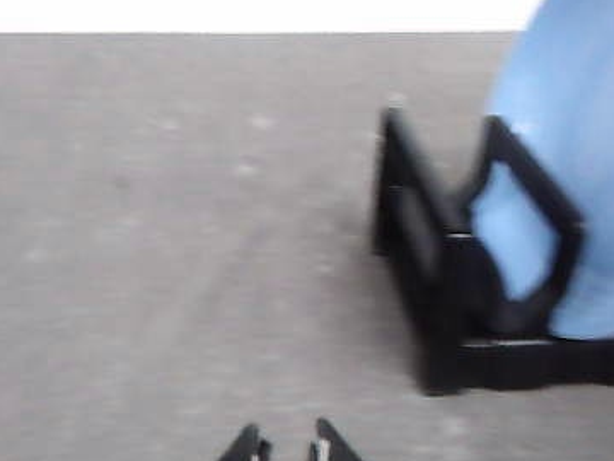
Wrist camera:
Query: Estimate the true distance between point (561, 65) and point (613, 19). Give it in meters. A rough figure will do. Reply in plain English.
Result: Close to 0.03 metres.
Query: Estimate how far from the lens point (561, 65) is. Give it in meters. A rough figure will do. Reply in plain English.
Result: Approximately 0.41 metres.
Query: Camera distance of point (9, 436) (meters)? A rough figure will do. Reply in plain English.
Result: The camera is 0.30 metres from point (9, 436).
Query: How far into the scene is point (613, 19), counting from the camera (meters)? A rough figure will do. Reply in plain English.
Result: Around 0.39 metres.
Query: What's the distance to point (154, 125) from the camera position (meters)? A rough figure will do. Reply in plain English.
Result: Maybe 0.55 metres.
Query: How do point (2, 139) and point (500, 246) compare, which is closer to the camera? Reply in plain English.
Result: The closer one is point (500, 246).
